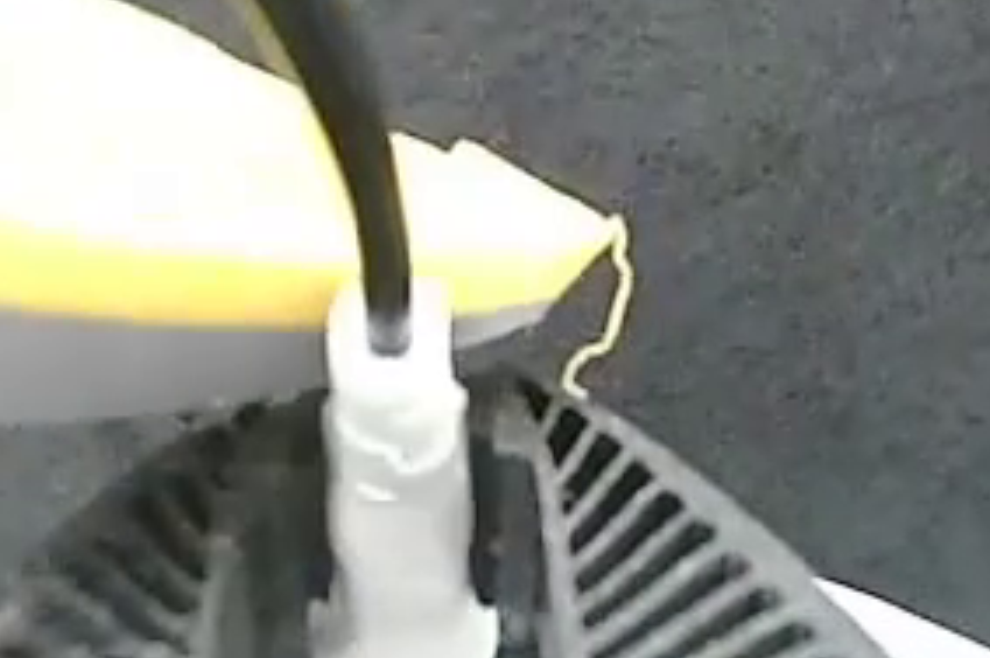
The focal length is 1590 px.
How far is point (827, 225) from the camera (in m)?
0.23
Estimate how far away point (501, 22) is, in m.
0.25
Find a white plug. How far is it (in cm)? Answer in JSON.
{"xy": [404, 624], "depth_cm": 12.0}
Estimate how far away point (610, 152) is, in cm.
23.7
